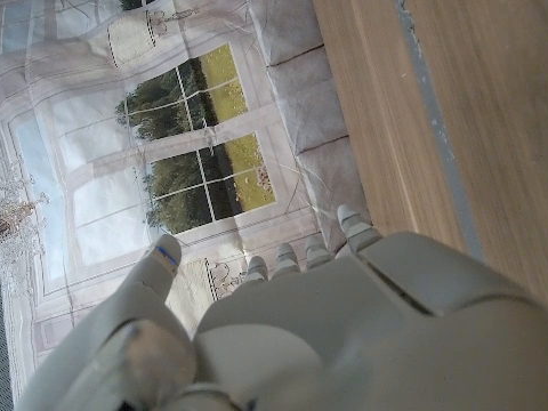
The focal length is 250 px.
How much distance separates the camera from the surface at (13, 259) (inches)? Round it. 21 inches
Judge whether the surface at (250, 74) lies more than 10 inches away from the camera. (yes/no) yes
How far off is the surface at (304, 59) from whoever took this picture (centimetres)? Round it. 54 centimetres
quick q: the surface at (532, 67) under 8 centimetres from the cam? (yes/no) no
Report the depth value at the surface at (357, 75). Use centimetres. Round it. 40 centimetres
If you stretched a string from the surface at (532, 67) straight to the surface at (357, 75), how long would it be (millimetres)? 269 millimetres
